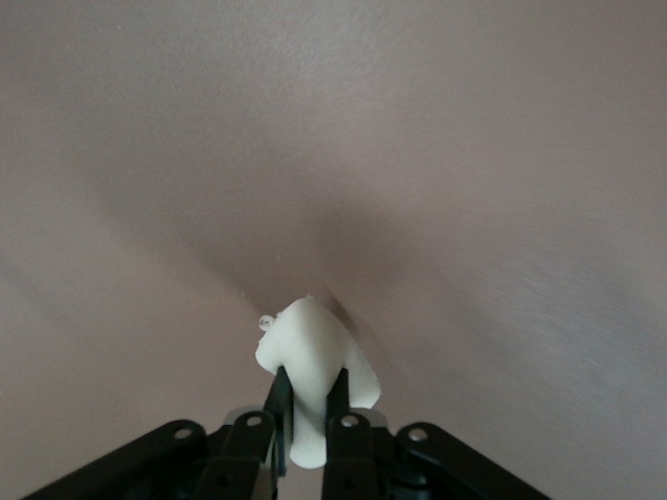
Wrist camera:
Q: What depth does the camera see the spot seen at (x=313, y=349) at in inches? Roughly is fine. Answer in a sentence.
A: That's 6 in.
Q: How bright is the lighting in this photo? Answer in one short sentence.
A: The lighting is rather dim, with soft shadows on the surface.
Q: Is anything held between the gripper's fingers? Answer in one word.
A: Yes
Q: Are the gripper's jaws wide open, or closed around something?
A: Closed around something
